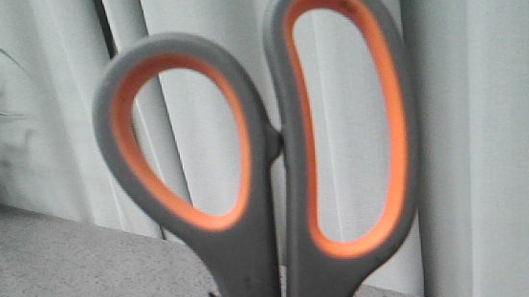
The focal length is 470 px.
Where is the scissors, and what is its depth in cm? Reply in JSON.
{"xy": [233, 242], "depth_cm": 11.0}
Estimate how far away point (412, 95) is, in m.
0.112
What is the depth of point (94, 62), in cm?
52.7
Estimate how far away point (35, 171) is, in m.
0.700
